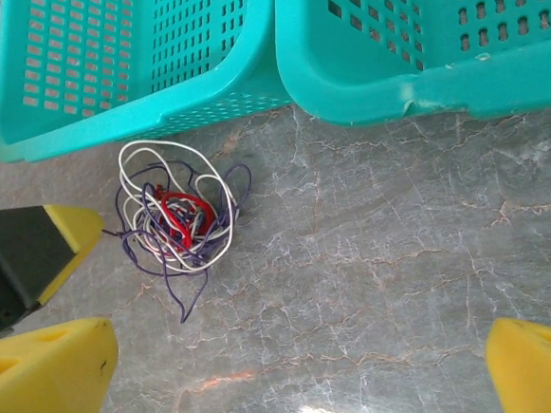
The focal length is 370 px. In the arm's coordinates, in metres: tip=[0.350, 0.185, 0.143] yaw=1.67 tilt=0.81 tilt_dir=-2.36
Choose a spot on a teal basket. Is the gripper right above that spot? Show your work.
Teal basket: at (378, 46)
Going straight down, the gripper lands at: (432, 289)
Offset right in the image ≈ -0.002 m
Offset up in the image ≈ 0.111 m
Image right, in the arm's axes = (cos(yaw), sin(yaw)) = (cos(1.67), sin(1.67)) = (-0.099, 0.995)
Image up, in the arm's axes = (-sin(yaw), cos(yaw)) = (-0.995, -0.099)
Move = offset right · image right + offset up · image up = -0.002 · (-0.099, 0.995) + 0.111 · (-0.995, -0.099) = (-0.110, -0.013) m
Target = tip + move = (0.350, 0.185) + (-0.110, -0.013) = (0.240, 0.172) m
Distance to move = √((-0.110)² + (-0.013)²) = 0.111 m
Lined up (within 0.02 m)? 0.111 ≥ 0.02, so no
